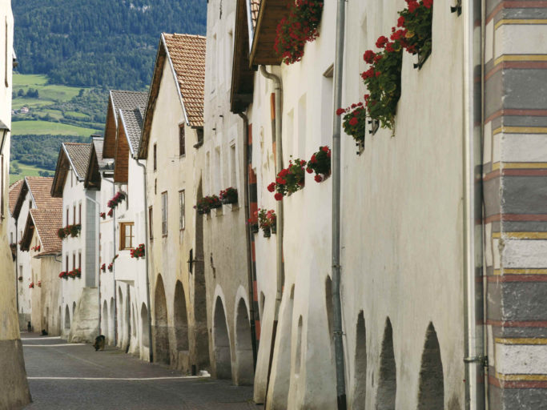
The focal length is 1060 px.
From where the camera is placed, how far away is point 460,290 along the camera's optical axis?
743cm

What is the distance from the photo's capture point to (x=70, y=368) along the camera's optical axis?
32787 millimetres

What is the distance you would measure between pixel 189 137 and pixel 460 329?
24.3 metres

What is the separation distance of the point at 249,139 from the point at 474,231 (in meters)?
17.2

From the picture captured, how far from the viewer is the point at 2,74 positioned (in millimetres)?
19823

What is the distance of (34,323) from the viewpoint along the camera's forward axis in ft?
231

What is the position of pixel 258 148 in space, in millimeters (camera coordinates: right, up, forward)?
(-322, 1195, 22514)

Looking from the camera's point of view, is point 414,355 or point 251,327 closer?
point 414,355

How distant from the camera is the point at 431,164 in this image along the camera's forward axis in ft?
27.6

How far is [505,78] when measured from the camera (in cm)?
663

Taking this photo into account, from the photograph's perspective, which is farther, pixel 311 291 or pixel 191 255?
pixel 191 255

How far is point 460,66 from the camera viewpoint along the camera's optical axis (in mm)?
7439

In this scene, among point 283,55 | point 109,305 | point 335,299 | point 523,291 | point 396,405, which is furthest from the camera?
point 109,305

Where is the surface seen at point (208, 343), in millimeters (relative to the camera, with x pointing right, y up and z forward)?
(-1754, -3735, 28743)

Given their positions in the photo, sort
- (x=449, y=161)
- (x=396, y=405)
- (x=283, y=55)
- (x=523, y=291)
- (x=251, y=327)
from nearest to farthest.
(x=523, y=291) → (x=449, y=161) → (x=396, y=405) → (x=283, y=55) → (x=251, y=327)

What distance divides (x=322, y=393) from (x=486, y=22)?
8758 millimetres

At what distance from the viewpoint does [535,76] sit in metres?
6.65

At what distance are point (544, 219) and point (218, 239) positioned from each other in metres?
20.4

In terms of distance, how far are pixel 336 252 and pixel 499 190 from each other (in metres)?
7.01

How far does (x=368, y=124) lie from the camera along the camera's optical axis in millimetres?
11668

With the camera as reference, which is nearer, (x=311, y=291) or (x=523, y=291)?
(x=523, y=291)

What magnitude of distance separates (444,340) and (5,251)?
13693 mm

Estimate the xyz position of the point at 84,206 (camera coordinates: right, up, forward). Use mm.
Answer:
(-9481, -60, 53305)
